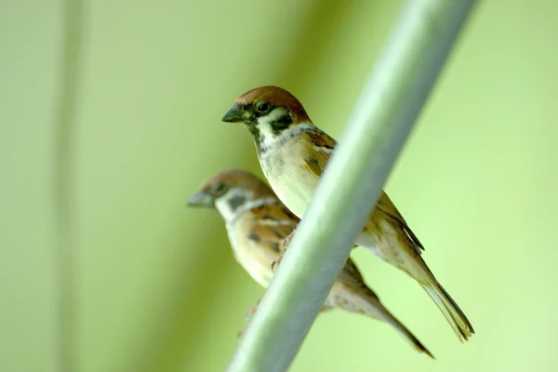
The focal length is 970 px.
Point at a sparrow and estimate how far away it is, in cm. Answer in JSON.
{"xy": [303, 173], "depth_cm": 38.2}
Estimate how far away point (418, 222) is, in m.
0.547
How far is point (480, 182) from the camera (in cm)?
54.1
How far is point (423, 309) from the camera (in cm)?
54.4
